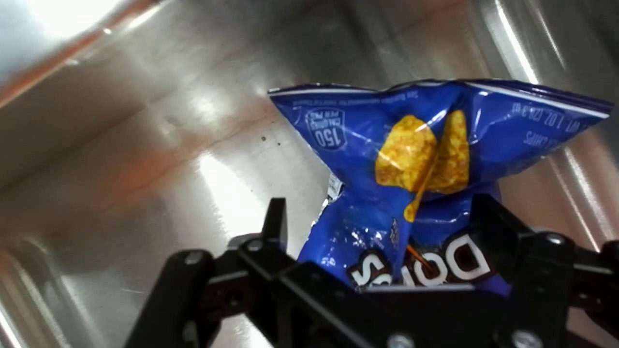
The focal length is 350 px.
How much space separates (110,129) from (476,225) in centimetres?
19.2

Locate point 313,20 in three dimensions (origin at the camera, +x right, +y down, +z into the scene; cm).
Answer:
(0.0, -8.1, 18.4)

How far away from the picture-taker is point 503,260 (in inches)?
5.31

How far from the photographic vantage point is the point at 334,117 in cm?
14.9

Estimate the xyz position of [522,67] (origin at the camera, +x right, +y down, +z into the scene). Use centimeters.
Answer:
(10.3, -5.3, 17.5)

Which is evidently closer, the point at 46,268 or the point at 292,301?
the point at 292,301

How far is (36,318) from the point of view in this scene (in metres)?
0.231

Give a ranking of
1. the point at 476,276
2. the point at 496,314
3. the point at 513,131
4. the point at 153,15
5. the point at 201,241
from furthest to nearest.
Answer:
the point at 201,241
the point at 476,276
the point at 513,131
the point at 153,15
the point at 496,314

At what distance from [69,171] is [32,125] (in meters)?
0.082

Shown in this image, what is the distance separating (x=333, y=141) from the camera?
0.151 m

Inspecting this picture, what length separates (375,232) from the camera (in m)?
0.160

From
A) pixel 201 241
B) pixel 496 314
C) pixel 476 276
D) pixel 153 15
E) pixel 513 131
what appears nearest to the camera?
pixel 496 314

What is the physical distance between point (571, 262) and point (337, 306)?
0.230 ft

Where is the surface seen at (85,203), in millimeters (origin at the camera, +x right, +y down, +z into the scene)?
(-141, 18, 221)

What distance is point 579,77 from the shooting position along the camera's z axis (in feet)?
0.539

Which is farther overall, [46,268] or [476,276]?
[46,268]

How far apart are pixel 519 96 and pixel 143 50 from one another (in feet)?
0.466

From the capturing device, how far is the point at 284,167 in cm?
20.1

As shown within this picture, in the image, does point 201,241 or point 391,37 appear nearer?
point 391,37

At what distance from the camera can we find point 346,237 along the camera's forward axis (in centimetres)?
16.3

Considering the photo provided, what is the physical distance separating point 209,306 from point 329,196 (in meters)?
0.100

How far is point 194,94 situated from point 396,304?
156mm

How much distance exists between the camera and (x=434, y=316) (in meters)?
0.087
